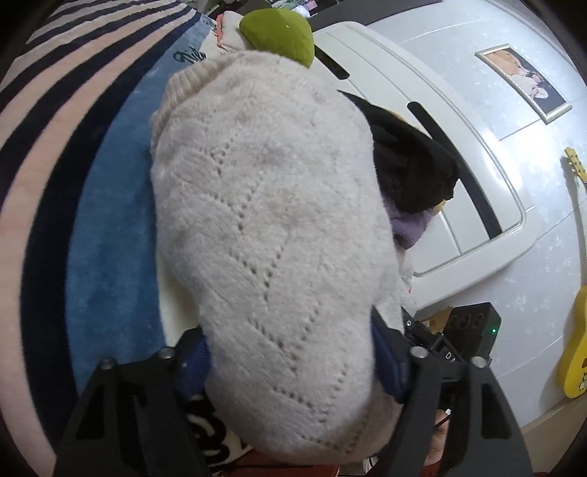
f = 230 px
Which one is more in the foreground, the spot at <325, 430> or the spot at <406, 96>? spot at <325, 430>
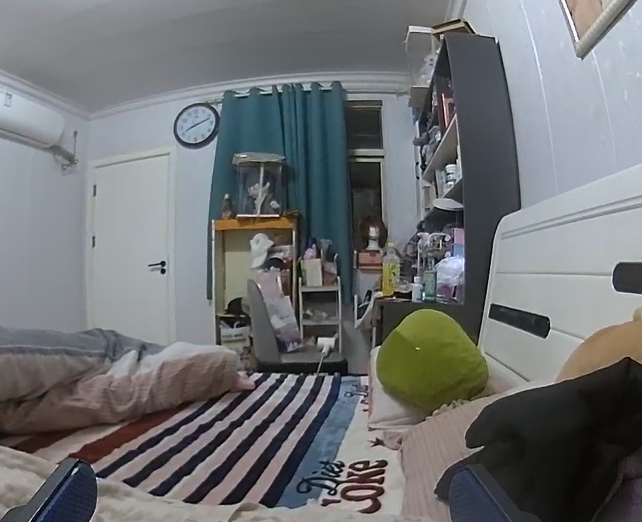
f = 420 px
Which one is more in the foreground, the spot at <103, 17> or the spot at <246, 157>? spot at <103, 17>
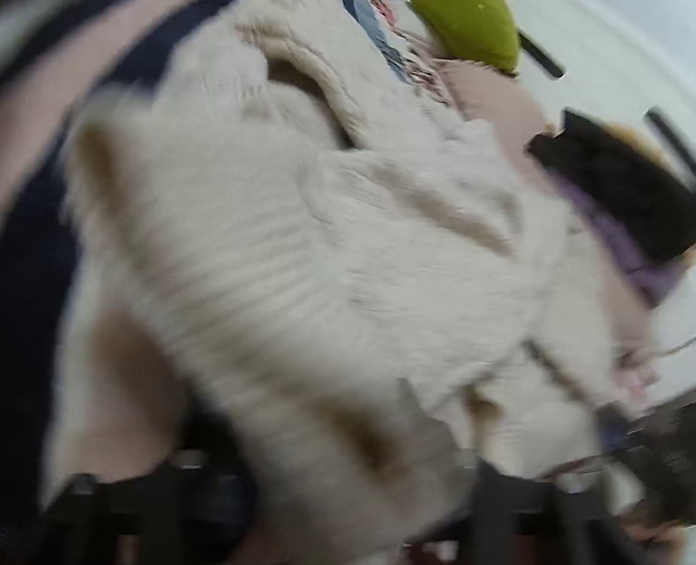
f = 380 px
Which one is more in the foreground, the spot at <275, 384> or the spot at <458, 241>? spot at <275, 384>
